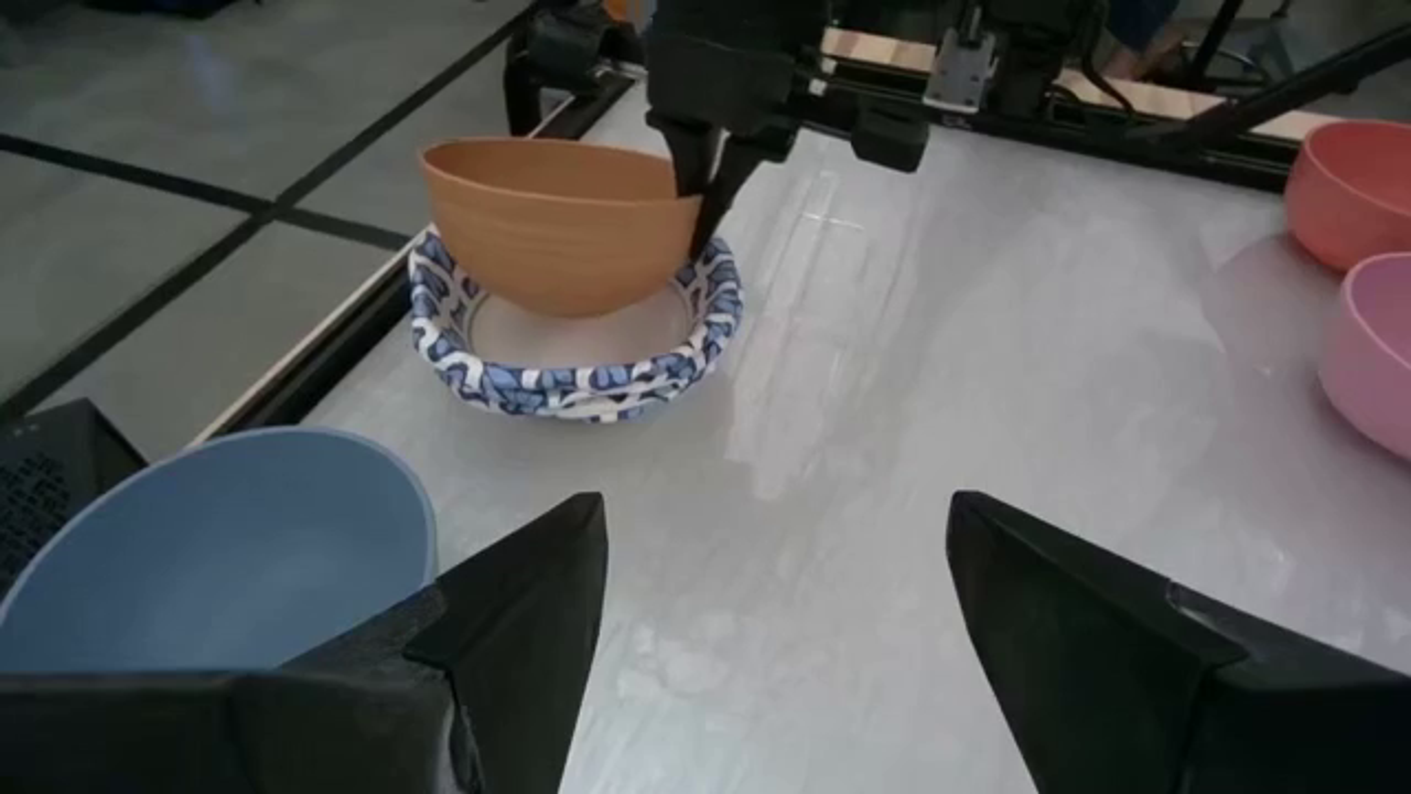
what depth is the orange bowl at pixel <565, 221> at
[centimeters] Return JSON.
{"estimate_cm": 34.3}
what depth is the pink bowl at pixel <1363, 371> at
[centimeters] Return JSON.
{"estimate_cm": 39.7}
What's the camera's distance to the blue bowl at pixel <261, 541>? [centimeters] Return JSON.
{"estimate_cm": 33.1}
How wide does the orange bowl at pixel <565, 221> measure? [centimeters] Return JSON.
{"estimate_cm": 13.0}
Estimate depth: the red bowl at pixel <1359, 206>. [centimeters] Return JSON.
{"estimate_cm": 48.9}
